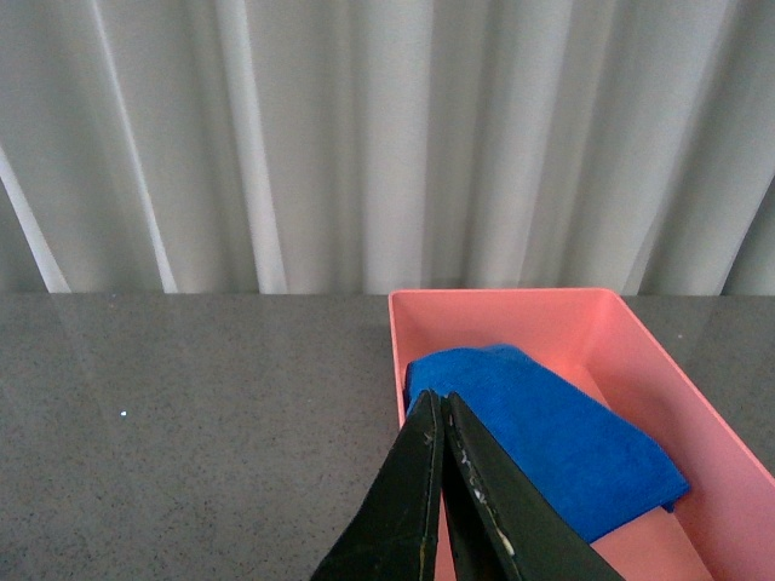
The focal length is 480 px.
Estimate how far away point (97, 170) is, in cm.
62.7
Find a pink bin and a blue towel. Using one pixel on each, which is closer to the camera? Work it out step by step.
Pink bin: at (583, 332), depth ≈ 54.6 cm
Blue towel: at (601, 472), depth ≈ 36.1 cm
Comparison: 36.1 < 54.6
Closer: blue towel
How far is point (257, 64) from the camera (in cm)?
52.3
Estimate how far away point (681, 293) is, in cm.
71.0
